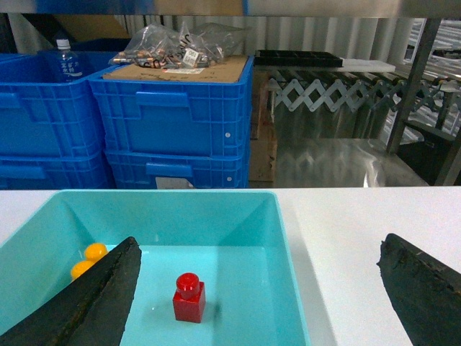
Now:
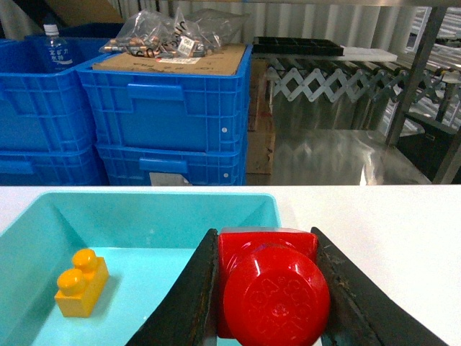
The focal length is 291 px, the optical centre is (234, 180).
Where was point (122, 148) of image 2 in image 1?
[129, 154]
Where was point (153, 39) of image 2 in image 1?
[160, 51]
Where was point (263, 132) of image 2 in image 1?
[265, 140]
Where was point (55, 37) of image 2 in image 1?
[66, 51]
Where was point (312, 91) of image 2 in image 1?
[313, 101]
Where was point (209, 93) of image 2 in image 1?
[213, 99]
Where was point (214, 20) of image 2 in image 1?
[217, 33]
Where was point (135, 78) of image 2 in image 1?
[143, 87]
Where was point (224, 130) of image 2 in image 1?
[227, 135]
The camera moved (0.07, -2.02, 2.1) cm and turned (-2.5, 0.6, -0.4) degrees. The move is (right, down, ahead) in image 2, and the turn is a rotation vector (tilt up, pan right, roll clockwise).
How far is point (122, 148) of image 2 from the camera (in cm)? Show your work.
Match in image 1: (129, 154)
Lens distortion: small
Without the rotation = (129, 154) rotated by (2.5, -0.6, 0.4) degrees = (125, 140)
Parallax in y = 140 − 148 = -8 px, too small to triangulate
Depth by eye ≈ 61.9 cm
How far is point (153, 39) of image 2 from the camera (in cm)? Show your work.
Match in image 1: (160, 51)
Lens distortion: small
Without the rotation = (160, 51) rotated by (2.5, -0.6, 0.4) degrees = (156, 35)
Parallax in y = 35 − 39 = -4 px, too small to triangulate
Depth by eye ≈ 71.9 cm
